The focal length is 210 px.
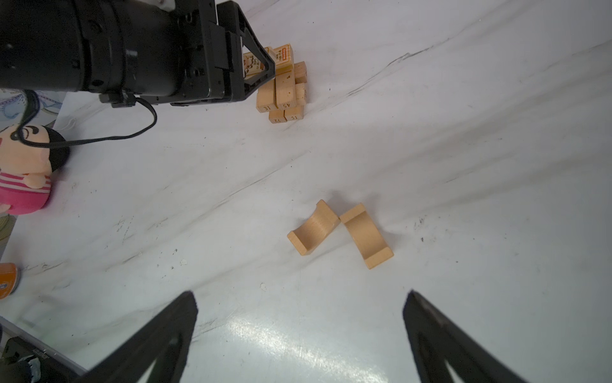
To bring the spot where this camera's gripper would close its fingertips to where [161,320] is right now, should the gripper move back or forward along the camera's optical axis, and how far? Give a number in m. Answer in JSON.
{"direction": "back", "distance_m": 0.019}

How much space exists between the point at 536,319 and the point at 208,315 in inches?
14.05

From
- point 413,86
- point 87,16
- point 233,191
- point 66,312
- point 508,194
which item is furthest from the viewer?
point 66,312

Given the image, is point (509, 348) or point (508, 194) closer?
point (509, 348)

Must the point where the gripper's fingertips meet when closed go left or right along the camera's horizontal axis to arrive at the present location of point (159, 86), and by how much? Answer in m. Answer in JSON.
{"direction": "left", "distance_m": 0.097}

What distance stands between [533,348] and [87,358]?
579mm

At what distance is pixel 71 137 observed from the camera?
51.1cm

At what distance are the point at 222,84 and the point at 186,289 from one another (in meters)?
0.287

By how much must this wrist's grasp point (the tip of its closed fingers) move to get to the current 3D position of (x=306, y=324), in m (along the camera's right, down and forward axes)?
(0.010, 0.108, 0.159)

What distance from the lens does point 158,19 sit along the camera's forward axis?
0.469ft

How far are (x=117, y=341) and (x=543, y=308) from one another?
1.751 feet

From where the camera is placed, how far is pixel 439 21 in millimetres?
289

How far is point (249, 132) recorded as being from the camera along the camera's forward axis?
0.347 meters

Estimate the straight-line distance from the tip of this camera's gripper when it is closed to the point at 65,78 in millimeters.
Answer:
159

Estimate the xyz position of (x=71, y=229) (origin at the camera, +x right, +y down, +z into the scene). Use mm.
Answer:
(-455, 92, 430)

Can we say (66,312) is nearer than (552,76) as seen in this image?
No

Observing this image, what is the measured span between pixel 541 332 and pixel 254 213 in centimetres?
31.4

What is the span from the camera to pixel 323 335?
24.5cm

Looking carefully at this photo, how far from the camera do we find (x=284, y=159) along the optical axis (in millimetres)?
315

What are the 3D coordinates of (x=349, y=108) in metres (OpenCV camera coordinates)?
(0.071, -0.095, 0.301)

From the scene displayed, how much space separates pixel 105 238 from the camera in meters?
0.393

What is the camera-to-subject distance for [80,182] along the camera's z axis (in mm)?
457

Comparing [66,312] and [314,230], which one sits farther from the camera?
[66,312]

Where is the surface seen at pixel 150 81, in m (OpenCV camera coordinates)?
(-0.100, -0.063, 0.145)

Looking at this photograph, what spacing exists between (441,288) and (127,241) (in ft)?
1.543

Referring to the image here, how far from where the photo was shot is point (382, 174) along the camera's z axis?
26.6cm

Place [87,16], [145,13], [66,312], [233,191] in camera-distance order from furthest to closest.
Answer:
[66,312] → [233,191] → [145,13] → [87,16]
